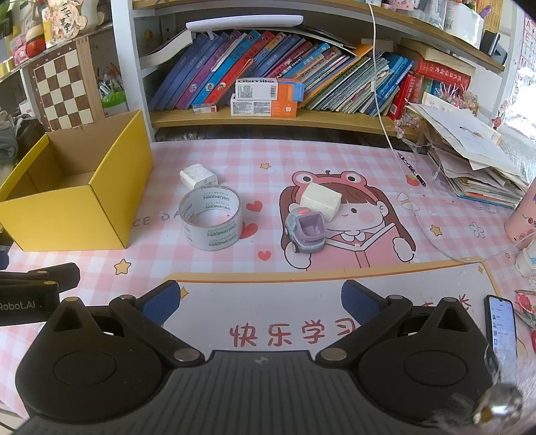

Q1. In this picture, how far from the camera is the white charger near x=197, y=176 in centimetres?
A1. Around 38.5 centimeters.

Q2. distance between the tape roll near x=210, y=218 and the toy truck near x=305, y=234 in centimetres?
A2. Around 14.2 centimeters.

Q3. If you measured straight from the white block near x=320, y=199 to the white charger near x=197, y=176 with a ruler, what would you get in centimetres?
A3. Around 19.2 centimeters.

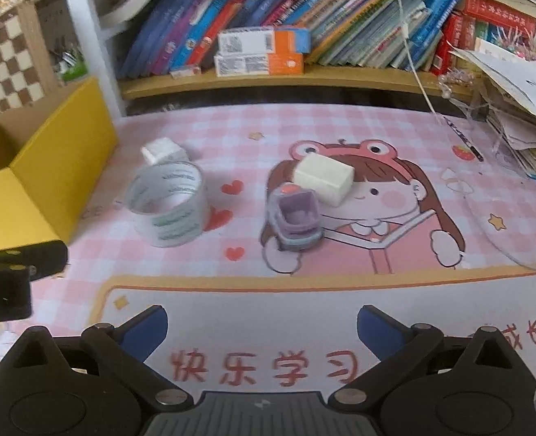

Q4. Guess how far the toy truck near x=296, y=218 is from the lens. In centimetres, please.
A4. Around 25.8 centimeters.

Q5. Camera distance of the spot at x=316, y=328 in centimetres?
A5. Around 21.8 centimeters.

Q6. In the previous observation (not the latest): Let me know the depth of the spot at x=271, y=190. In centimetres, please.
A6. Around 40.5 centimeters.

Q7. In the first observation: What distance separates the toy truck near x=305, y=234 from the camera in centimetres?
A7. Around 29.4 centimeters.

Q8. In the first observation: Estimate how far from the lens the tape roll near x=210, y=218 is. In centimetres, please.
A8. Around 36.0 centimeters.

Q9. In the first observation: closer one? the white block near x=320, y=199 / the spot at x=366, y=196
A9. The white block near x=320, y=199.

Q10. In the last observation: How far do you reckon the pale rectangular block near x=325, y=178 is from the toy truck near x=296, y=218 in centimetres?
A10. Around 6.2 centimeters.

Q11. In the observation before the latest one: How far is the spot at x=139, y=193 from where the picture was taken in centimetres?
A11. Around 37.8 centimeters.

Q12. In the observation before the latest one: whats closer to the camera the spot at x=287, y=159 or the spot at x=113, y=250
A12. The spot at x=113, y=250.

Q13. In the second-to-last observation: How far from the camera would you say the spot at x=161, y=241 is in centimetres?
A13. Around 32.9 centimeters.

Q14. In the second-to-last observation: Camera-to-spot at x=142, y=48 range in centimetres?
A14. Around 44.4 centimeters.

